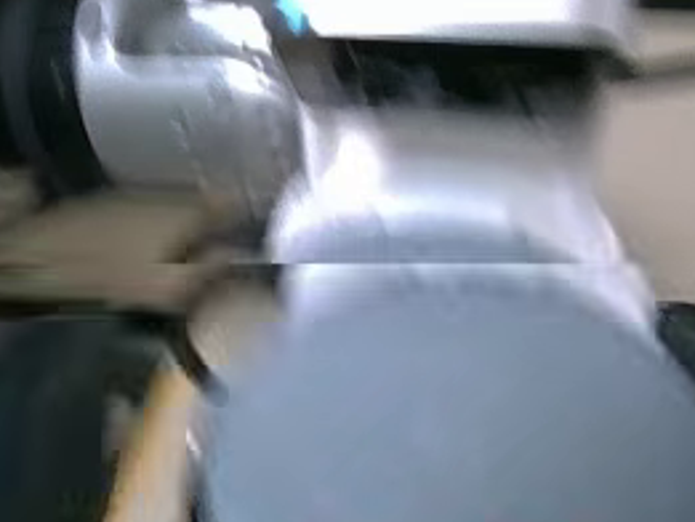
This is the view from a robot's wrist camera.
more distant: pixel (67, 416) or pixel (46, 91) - Pixel (46, 91)
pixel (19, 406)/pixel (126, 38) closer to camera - Pixel (19, 406)
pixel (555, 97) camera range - 20 cm
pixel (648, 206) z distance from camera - 50 cm
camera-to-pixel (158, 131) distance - 27 cm
